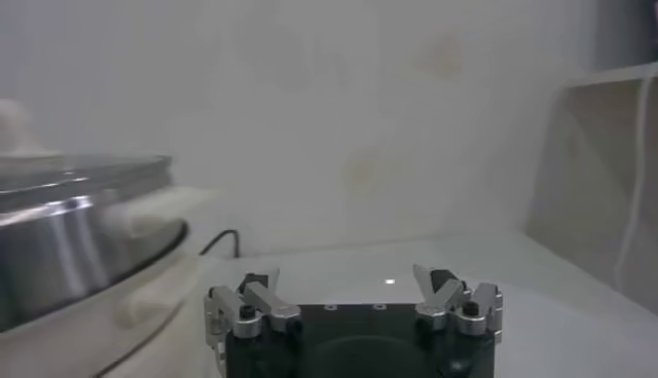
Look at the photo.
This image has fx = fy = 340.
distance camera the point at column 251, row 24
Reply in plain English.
The distance between the lens and the point at column 251, row 24 is 0.559 meters.
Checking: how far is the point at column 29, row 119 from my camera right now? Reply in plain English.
The point at column 29, row 119 has a depth from the camera of 0.607 meters.
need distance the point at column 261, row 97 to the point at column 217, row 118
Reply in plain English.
The direct distance between the point at column 261, row 97 and the point at column 217, row 118 works out to 0.089 meters.
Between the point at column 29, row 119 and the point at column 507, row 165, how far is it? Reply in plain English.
Taking depth into account, the point at column 507, row 165 and the point at column 29, row 119 are 0.877 meters apart.
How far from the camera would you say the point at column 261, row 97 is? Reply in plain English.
Seen from the camera, the point at column 261, row 97 lies at a depth of 0.583 meters.
